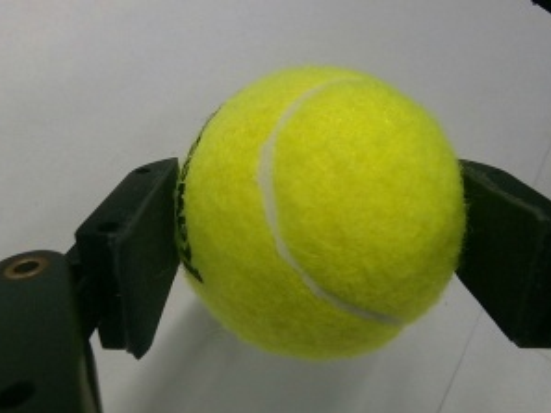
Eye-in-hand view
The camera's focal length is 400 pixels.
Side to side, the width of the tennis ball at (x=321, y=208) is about 6.5 centimeters.
